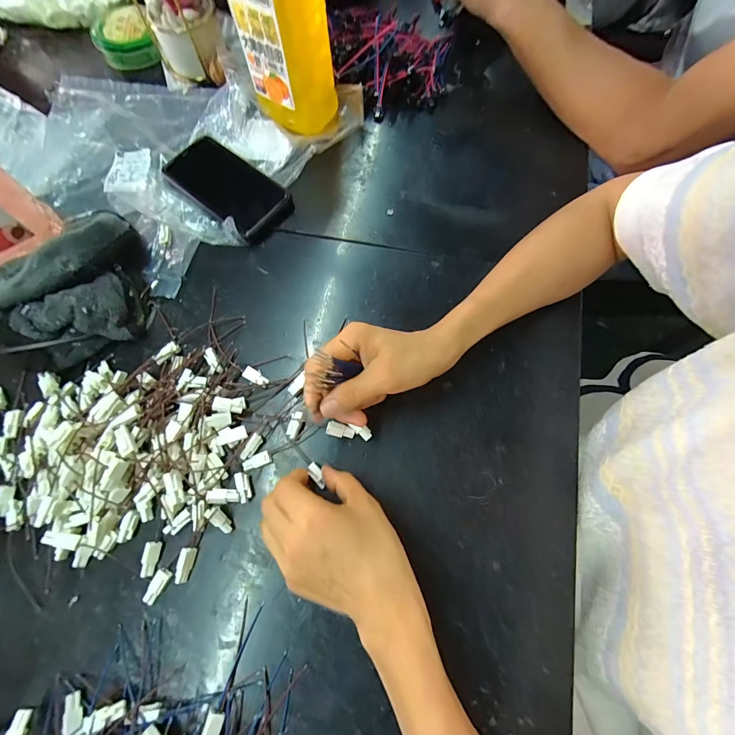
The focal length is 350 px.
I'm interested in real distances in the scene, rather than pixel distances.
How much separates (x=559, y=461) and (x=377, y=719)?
0.242 metres

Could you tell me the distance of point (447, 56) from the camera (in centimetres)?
48.4

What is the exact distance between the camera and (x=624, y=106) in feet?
1.181

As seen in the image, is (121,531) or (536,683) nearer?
(536,683)

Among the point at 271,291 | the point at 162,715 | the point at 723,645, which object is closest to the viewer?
the point at 723,645

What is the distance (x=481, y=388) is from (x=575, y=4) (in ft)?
1.987

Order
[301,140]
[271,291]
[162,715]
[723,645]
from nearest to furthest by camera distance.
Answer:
[723,645]
[162,715]
[271,291]
[301,140]

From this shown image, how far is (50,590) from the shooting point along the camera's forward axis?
28.3 centimetres

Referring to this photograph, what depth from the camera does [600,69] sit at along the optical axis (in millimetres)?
386

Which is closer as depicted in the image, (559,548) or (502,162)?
(559,548)

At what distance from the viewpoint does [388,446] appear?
12.21 inches

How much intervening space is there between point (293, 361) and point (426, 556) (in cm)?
20.9

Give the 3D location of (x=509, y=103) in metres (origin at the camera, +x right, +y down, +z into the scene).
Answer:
(0.179, -0.332, 0.435)

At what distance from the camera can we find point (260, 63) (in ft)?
1.252

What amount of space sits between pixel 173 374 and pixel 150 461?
0.088 meters

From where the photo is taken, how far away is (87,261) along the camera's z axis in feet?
1.093

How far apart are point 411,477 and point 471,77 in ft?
1.724

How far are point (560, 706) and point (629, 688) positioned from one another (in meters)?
0.056

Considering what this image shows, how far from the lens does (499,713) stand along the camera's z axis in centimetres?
24.8

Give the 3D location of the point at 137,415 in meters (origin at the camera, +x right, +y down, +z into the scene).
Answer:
(-0.190, 0.040, 0.286)

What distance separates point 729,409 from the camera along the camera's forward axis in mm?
195

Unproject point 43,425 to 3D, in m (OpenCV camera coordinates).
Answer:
(-0.291, 0.052, 0.310)

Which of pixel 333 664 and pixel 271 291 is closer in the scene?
pixel 333 664
